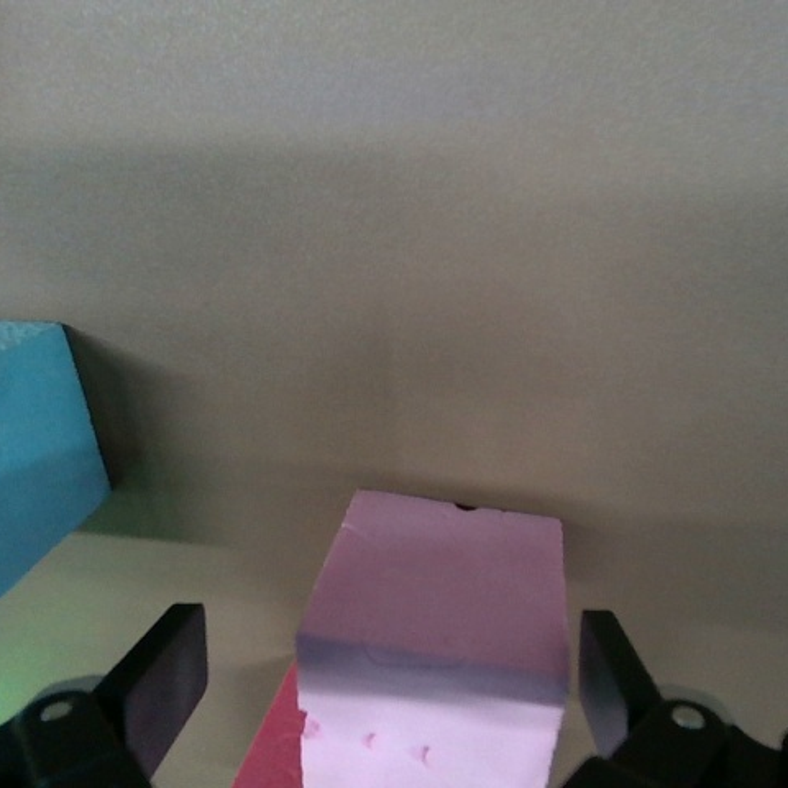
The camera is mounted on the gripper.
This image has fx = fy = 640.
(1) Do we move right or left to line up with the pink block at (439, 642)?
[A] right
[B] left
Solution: [A]
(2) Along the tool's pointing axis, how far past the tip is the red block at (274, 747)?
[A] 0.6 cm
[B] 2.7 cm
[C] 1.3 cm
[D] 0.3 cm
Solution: [B]
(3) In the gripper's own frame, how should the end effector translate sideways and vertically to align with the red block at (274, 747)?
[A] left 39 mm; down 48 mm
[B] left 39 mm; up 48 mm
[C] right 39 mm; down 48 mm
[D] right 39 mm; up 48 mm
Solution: [A]
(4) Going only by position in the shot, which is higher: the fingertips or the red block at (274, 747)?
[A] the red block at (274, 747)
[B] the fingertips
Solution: [B]
